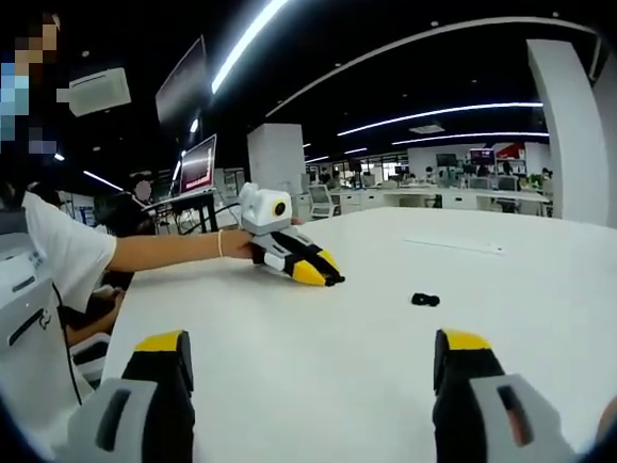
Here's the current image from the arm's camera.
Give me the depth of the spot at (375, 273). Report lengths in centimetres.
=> Roughly 33.8 cm from the viewpoint.
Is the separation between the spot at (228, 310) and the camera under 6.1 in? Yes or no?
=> no
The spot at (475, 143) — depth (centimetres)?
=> Its depth is about 387.4 cm.
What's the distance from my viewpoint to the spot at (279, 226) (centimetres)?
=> The depth is 38.3 cm.
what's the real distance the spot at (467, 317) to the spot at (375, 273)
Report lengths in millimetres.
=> The distance is about 169 mm.
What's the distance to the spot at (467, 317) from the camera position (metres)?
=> Close to 0.182 m.
